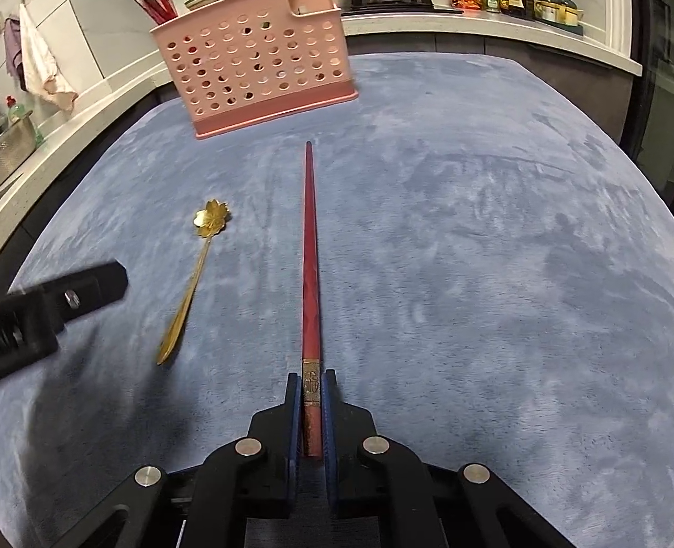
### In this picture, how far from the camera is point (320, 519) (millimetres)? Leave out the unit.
94

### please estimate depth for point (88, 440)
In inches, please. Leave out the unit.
4.8

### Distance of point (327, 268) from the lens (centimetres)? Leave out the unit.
17.1

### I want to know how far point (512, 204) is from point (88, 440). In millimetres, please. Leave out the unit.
290

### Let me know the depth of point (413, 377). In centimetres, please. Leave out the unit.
12.6

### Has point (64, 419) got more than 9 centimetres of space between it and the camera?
Yes

